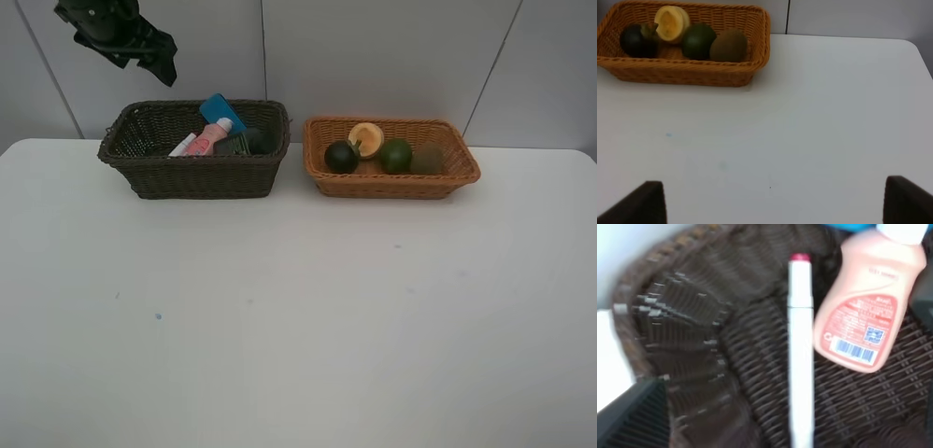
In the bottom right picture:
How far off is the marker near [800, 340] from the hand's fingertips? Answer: roughly 161 millimeters
